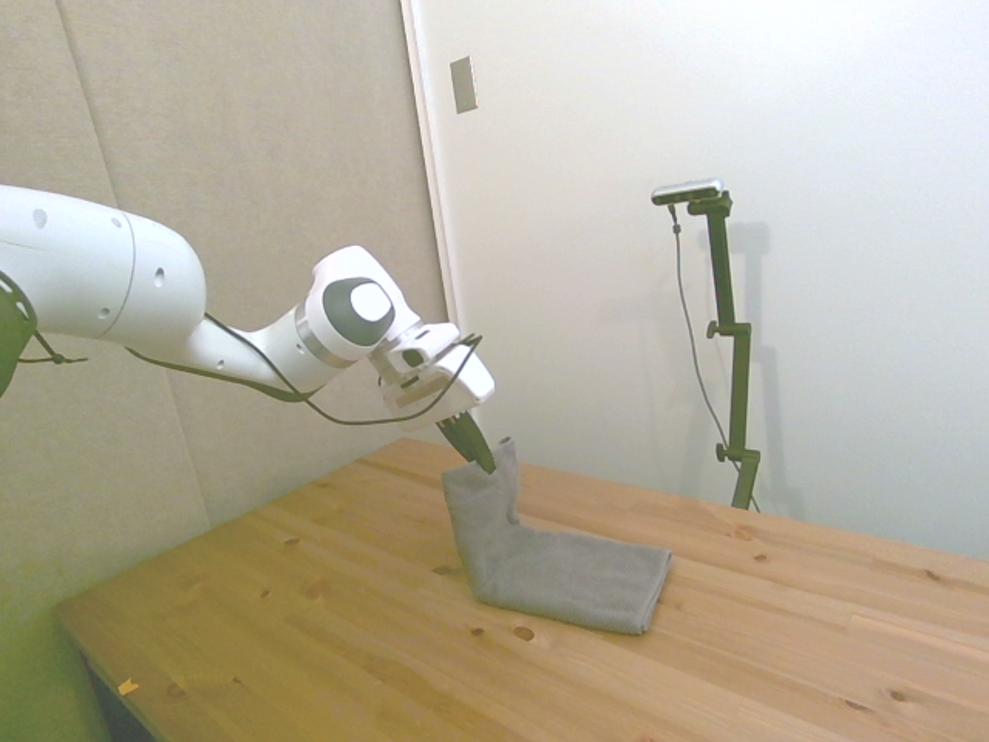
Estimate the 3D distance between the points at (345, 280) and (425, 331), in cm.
12.7
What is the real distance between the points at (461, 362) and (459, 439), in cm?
13.6
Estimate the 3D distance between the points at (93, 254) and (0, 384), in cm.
12.3
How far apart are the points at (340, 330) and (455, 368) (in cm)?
14.3
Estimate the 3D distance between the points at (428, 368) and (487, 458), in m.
0.16
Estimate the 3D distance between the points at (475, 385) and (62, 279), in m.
0.42
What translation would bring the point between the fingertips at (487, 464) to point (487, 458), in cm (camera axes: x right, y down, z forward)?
0.0, -1.0, -0.9
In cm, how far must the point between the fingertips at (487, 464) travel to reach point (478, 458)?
2.3
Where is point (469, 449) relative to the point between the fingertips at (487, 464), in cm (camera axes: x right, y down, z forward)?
-2.5, -2.3, -1.5
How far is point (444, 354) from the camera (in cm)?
74.2
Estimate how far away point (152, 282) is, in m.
0.49
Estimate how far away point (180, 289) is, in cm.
50.7
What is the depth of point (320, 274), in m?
0.73
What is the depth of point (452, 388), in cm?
76.1
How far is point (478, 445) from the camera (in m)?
0.82
